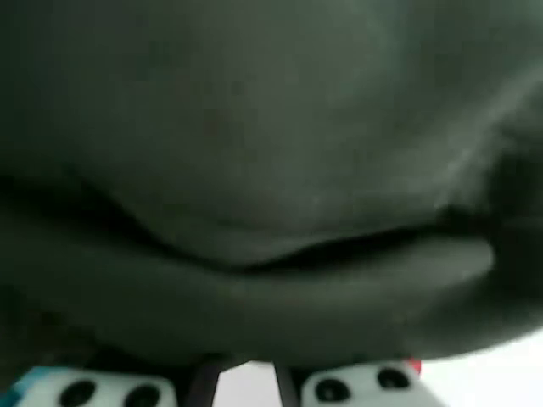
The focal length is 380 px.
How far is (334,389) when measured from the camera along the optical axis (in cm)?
7.5

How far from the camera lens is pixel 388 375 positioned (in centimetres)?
7.7

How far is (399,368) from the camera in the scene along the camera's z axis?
7.7 cm

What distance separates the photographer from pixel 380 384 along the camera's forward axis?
0.249 ft

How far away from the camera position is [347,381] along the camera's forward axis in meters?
0.074

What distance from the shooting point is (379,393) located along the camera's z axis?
0.071m

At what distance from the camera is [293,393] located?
7.7 centimetres
